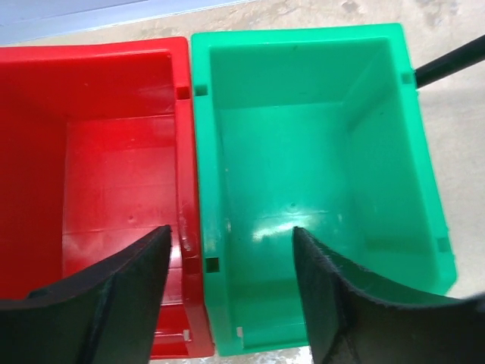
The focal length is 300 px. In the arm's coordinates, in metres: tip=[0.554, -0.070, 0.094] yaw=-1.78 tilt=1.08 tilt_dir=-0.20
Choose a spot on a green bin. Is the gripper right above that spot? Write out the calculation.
Green bin: at (303, 174)
Spot straight below the gripper: (236, 240)
Error right in the picture ≈ 0.050 m
Error up in the picture ≈ 0.048 m
Picture right, in the arm's axes = (cos(yaw), sin(yaw)) = (cos(-1.78), sin(-1.78)) = (-0.208, -0.978)
Picture up, in the arm's axes = (-sin(yaw), cos(yaw)) = (0.978, -0.208)
Move = error right × picture right + error up × picture up = 0.050 × (-0.208, -0.978) + 0.048 × (0.978, -0.208) = (0.037, -0.059) m
Target = tip + move = (0.554, -0.070) + (0.037, -0.059) = (0.591, -0.129) m
Distance to move = √(0.037² + (-0.059)²) = 0.070 m
Lined up (within 0.02 m)? 0.070 ≥ 0.02, so no
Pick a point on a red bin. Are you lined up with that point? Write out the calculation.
Red bin: at (114, 166)
Spot straight below the gripper: (236, 240)
Error right in the picture ≈ -0.094 m
Error up in the picture ≈ 0.055 m
Picture right, in the arm's axes = (cos(yaw), sin(yaw)) = (cos(-1.78), sin(-1.78)) = (-0.208, -0.978)
Picture up, in the arm's axes = (-sin(yaw), cos(yaw)) = (0.978, -0.208)
Move = error right × picture right + error up × picture up = -0.094 × (-0.208, -0.978) + 0.055 × (0.978, -0.208) = (0.073, 0.080) m
Target = tip + move = (0.554, -0.070) + (0.073, 0.080) = (0.627, 0.010) m
Distance to move = √(0.073² + 0.080²) = 0.108 m
Lined up (within 0.02 m)? 0.108 ≥ 0.02, so no
